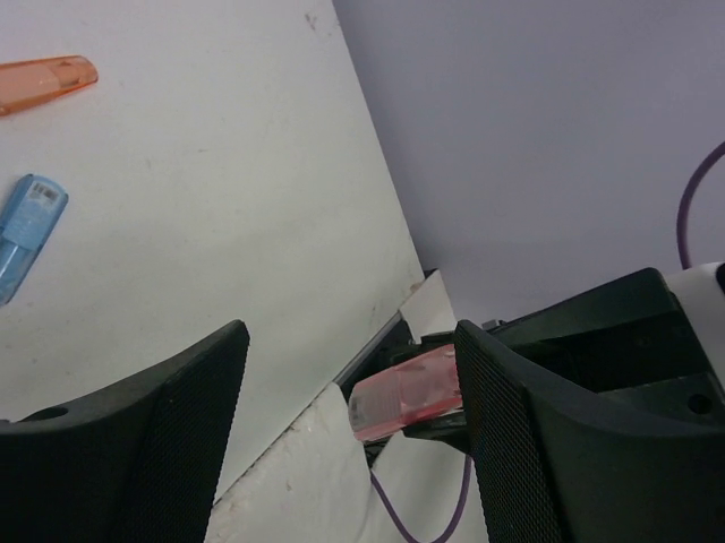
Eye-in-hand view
Give me the range from the camera to the pink marker seen at <408, 394>. Reply in plain English.
Answer: The camera is 17.0cm from the pink marker seen at <408, 394>.
In this picture, how far from the camera is the spot at <476, 260>? Reply in plain English.
Answer: About 79.5cm from the camera.
Estimate the distance between the camera and the spot at <701, 69>. Reply in plain English.
Answer: The spot at <701, 69> sits about 59.0cm away.
The spot at <385, 500> is how far from the camera? Reply in plain English.
Answer: I'd say 52.9cm.
Which of these two is further from the camera: the spot at <205, 279>, the spot at <34, 390>? Reply in plain English.
Answer: The spot at <205, 279> is the farther one.
depth from camera for the spot at <520, 137>
Reply in plain English.
Answer: Close to 70.4cm.
How far away does the spot at <273, 187> sit from the point where this was shot? Reply in plain English.
Answer: 48.7cm from the camera.
